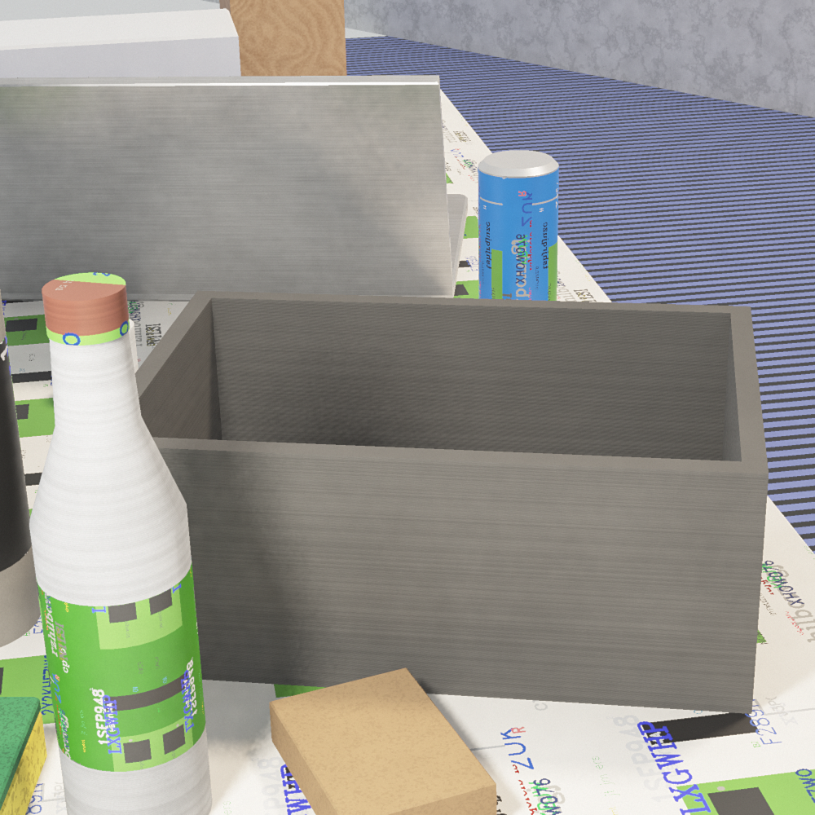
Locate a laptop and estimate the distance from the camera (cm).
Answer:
(227, 185), 115.1 cm

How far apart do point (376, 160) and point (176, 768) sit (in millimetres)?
552

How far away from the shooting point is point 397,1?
5.311m

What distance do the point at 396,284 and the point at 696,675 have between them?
1.781 ft

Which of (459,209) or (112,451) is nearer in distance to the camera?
(112,451)

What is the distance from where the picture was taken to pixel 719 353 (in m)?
0.888

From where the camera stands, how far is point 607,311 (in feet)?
2.913

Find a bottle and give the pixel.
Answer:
(115, 576)

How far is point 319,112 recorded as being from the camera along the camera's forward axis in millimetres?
1086

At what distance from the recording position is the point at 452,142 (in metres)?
1.657

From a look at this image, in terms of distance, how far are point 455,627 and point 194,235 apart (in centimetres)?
52.2

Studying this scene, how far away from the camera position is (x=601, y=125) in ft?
14.130

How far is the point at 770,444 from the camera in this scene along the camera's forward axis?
2554mm

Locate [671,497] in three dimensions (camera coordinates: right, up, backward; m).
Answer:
(0.112, -0.038, -0.717)

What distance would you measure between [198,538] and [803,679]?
0.939ft

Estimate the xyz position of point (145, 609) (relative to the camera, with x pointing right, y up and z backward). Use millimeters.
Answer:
(-99, -76, -635)

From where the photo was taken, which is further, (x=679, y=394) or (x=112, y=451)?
(x=679, y=394)

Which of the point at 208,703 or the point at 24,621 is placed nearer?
the point at 208,703

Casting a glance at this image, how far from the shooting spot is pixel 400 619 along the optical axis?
2.499ft
